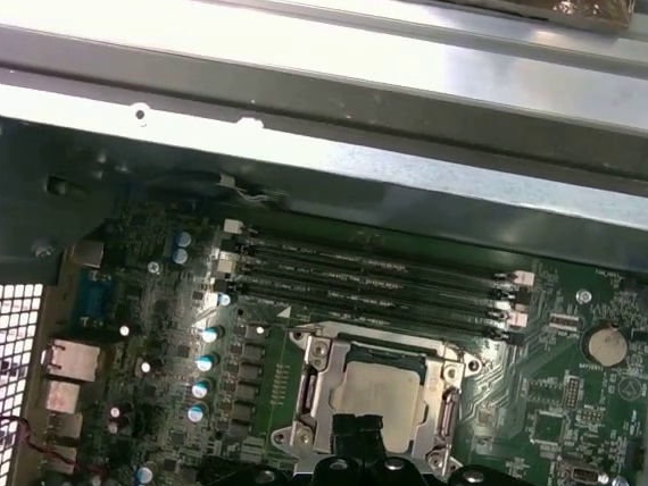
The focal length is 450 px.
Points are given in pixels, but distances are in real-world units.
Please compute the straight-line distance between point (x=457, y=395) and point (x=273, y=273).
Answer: 11.5 centimeters
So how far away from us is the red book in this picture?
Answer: I can't answer that: there isn't a red book in the photo.
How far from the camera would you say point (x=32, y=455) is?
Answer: 21.1 centimeters
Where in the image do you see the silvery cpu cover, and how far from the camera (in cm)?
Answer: (x=325, y=404), 22.7 centimeters
